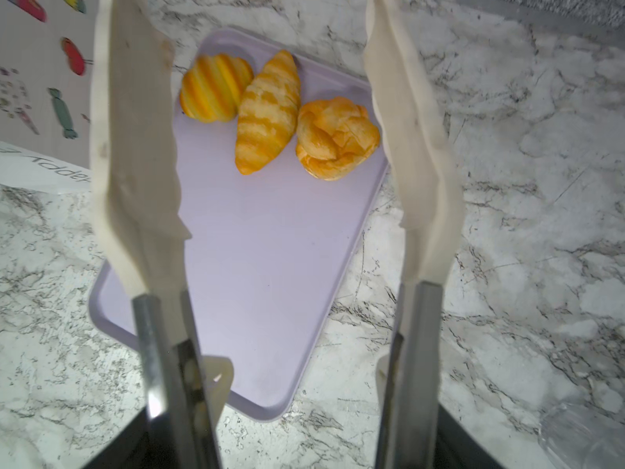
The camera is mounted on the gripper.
The long croissant seen at x=267, y=117 has a depth from the camera of 27 centimeters.
The estimated distance from point x=204, y=324 to the long croissant seen at x=267, y=117 is 23 centimeters.
Between point x=488, y=359 and point x=46, y=154, the nearer to the camera turns out to be point x=46, y=154.
From the viewpoint of this photo, point x=155, y=424 is 6 centimeters away.
Relative to the camera, point x=204, y=324 sits at a depth of 31 centimeters.
The actual distance between point x=155, y=424 and point x=488, y=359 is close to 34 centimeters.
